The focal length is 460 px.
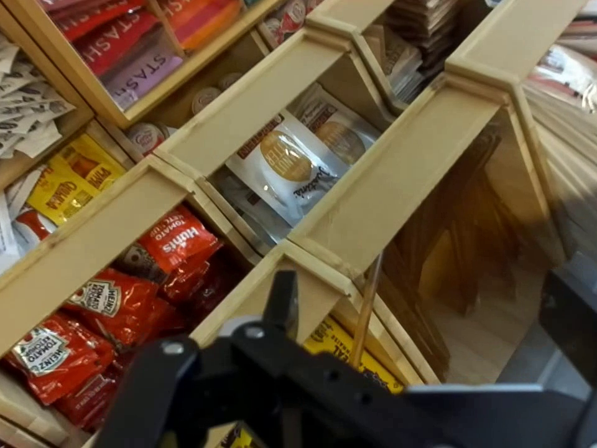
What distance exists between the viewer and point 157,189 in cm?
30.5

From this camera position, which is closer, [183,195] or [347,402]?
[347,402]

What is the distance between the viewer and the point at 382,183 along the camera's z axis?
0.261 metres

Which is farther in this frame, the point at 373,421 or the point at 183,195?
the point at 183,195

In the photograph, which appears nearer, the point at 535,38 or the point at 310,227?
the point at 310,227

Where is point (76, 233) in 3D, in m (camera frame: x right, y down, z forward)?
(-0.137, 0.006, 0.296)

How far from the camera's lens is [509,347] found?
0.343 meters

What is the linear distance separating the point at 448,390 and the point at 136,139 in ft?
1.243

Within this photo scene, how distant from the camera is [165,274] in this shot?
0.312 m

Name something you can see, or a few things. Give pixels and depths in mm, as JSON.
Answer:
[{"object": "thin tan stick", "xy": [367, 310], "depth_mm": 239}]

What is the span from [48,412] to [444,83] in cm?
31.6

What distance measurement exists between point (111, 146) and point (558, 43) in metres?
0.344

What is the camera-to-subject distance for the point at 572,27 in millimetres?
309

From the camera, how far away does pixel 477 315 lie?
358 millimetres

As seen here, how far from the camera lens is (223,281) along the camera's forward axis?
0.346 meters

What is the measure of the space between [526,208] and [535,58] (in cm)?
11.1

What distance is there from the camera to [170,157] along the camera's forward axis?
1.027 ft

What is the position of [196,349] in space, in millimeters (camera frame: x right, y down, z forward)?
(-24, 30, 110)
